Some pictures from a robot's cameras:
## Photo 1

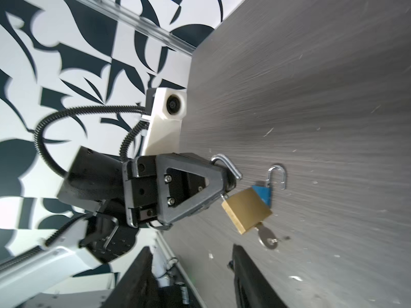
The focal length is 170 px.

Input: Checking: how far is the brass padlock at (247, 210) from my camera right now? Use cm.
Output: about 13.7 cm
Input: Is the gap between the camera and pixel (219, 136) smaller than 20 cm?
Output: no
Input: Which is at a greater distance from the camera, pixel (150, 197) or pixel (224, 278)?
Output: pixel (224, 278)
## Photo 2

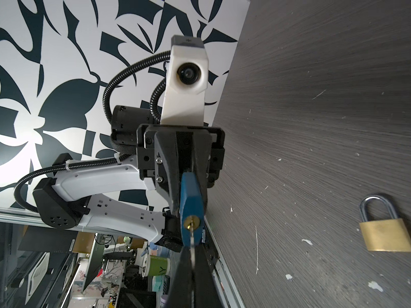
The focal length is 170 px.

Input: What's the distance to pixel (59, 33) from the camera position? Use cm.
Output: about 53.6 cm
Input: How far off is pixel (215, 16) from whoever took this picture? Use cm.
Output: about 67.0 cm
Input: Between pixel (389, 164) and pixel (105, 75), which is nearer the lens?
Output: pixel (389, 164)
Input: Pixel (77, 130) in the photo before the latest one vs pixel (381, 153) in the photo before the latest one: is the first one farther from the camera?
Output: yes
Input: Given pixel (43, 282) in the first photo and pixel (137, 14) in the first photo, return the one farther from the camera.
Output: pixel (137, 14) in the first photo
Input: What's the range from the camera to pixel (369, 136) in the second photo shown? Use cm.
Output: about 22.1 cm
